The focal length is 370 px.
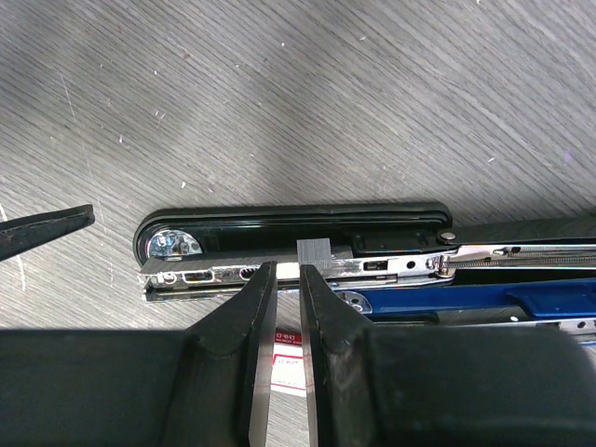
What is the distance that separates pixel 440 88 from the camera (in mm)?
156

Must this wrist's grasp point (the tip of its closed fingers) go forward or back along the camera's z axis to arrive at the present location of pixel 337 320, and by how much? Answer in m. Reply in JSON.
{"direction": "back", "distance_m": 0.064}

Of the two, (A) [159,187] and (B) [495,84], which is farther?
(A) [159,187]

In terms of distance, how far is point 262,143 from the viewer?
168 mm

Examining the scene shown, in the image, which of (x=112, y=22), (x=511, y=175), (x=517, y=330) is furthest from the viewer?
(x=511, y=175)

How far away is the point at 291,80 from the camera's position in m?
0.157

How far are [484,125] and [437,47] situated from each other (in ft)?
0.132

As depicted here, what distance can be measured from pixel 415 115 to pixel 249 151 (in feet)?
0.251

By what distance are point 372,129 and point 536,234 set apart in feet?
0.290

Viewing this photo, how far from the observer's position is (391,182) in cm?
17.4

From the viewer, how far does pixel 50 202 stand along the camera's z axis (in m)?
0.184

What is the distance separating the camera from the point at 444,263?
0.161 m

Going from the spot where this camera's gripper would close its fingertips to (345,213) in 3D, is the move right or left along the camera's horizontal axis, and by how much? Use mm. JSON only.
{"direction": "right", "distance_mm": 27}

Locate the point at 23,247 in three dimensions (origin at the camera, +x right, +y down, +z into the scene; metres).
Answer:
(-0.066, 0.005, 0.089)

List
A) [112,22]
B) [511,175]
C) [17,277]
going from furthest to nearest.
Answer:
[17,277]
[511,175]
[112,22]

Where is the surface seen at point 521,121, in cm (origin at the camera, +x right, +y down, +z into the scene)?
(10.1, -4.7, 16.0)

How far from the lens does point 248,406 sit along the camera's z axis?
64 millimetres

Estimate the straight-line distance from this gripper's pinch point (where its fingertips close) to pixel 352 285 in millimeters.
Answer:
35

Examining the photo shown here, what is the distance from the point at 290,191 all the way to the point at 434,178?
6.9 cm

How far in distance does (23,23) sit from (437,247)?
198 mm

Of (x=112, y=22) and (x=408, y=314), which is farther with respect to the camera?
(x=408, y=314)

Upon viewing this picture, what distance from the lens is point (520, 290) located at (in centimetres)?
18.0

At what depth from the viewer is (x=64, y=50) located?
0.154m

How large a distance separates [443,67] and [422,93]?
0.013 metres

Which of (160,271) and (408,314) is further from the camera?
(408,314)

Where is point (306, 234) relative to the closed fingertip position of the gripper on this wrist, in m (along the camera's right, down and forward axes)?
(0.009, -0.015, 0.026)

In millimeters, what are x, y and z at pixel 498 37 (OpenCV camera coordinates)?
(84, -77, 147)
